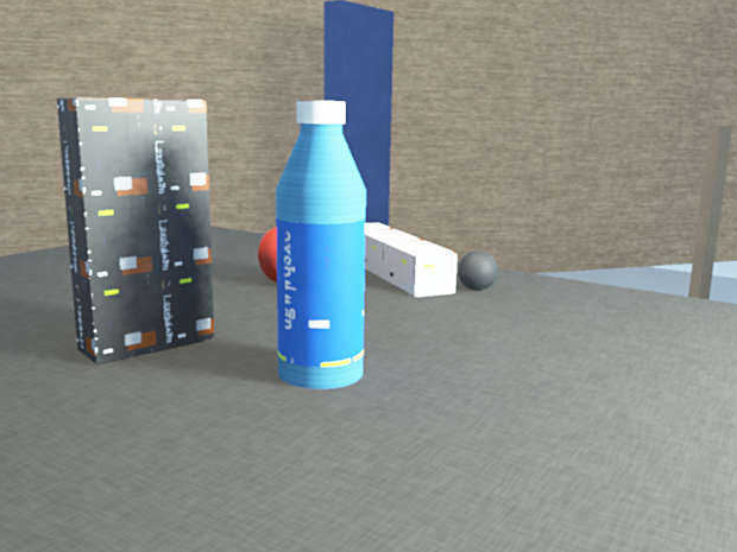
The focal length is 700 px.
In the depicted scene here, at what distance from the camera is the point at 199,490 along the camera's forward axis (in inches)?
13.01

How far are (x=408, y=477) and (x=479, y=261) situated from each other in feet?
1.194

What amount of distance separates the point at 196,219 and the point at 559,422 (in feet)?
0.943

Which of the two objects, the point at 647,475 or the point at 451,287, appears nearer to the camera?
the point at 647,475

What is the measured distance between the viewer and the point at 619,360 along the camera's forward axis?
51.2 cm

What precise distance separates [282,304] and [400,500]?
0.548ft

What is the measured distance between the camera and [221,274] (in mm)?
747

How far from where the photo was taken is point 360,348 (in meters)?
0.465

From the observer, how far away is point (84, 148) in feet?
1.484

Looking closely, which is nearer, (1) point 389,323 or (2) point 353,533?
(2) point 353,533

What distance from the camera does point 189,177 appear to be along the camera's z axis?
19.81 inches

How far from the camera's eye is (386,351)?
1.711 feet

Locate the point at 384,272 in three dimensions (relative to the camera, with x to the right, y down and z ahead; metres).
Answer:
(0.017, -0.004, 0.735)

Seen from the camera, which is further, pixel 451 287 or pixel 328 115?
pixel 451 287

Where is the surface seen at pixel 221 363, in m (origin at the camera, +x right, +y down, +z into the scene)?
(-0.103, 0.061, 0.492)

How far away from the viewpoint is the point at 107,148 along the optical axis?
46.2 centimetres

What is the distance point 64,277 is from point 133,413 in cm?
36.9
